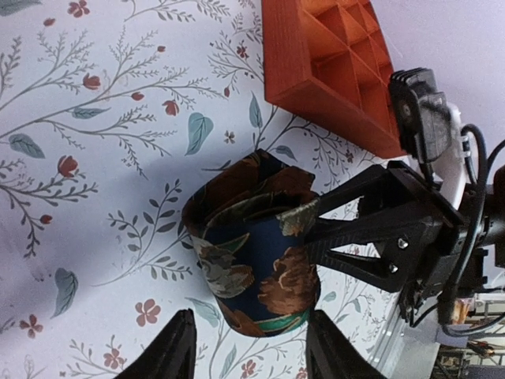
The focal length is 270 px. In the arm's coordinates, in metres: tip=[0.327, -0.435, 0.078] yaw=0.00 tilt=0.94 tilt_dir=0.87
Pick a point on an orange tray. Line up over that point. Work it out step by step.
Orange tray: at (328, 67)
Spot straight below the gripper: (169, 292)
Error right in the image ≈ 0.163 m
Error up in the image ≈ 0.224 m
Image right, in the arm's axes = (cos(yaw), sin(yaw)) = (cos(0.00), sin(0.00)) = (1.000, 0.000)
Image up, in the arm's axes = (-sin(yaw), cos(yaw)) = (0.000, 1.000)
Move = error right · image right + error up · image up = 0.163 · (1.000, 0.000) + 0.224 · (0.000, 1.000) = (0.163, 0.224) m
New position = tip + move = (0.327, -0.435) + (0.163, 0.224) = (0.490, -0.211) m
Distance to move = √(0.163² + 0.224²) = 0.277 m
Lined up to begin with (within 0.02 m)? 0.277 ≥ 0.02, so no
